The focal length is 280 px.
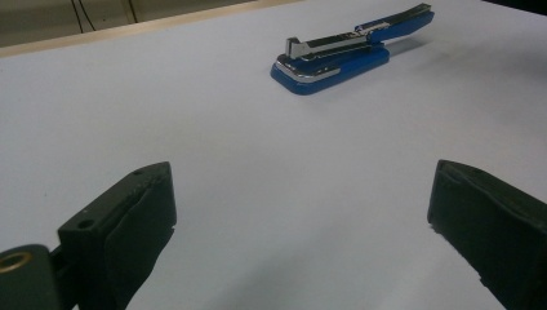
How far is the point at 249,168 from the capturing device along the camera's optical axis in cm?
19.6

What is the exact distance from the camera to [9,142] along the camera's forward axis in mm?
207

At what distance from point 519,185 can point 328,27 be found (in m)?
0.285

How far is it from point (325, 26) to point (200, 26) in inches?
6.64

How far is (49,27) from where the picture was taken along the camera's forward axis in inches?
42.78

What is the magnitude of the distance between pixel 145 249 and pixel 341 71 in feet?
0.819

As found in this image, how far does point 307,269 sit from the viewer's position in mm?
147

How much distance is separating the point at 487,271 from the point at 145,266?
0.089 metres

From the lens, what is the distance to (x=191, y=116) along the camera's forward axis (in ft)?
0.772

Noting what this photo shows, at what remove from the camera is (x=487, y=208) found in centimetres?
7.1

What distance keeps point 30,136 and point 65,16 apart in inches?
47.87

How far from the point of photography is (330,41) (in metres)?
0.273

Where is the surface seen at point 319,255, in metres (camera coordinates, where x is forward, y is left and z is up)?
(0.153, -0.025, -0.054)

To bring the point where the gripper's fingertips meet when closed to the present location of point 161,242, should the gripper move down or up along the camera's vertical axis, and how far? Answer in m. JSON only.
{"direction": "down", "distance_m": 0.018}

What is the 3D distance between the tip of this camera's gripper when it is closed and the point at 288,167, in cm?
8.4

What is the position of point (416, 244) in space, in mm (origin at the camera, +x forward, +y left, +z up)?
(158, -81, -51)

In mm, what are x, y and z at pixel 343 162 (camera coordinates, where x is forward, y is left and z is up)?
(203, -51, -5)

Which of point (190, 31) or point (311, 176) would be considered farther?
point (190, 31)

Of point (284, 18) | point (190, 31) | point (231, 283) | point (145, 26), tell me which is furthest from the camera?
point (145, 26)

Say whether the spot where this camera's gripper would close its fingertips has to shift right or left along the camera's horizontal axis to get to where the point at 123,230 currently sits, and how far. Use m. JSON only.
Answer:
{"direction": "left", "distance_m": 0.044}

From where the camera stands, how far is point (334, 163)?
201mm

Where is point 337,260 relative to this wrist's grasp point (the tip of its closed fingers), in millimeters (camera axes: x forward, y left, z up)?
(37, -25, -49)

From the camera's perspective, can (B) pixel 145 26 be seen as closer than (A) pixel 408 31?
No

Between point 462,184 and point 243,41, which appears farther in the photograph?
point 243,41

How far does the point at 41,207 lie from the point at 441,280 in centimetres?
23.2

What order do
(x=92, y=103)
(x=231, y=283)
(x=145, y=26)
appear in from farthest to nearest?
(x=145, y=26), (x=92, y=103), (x=231, y=283)

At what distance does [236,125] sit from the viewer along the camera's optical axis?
0.747 feet
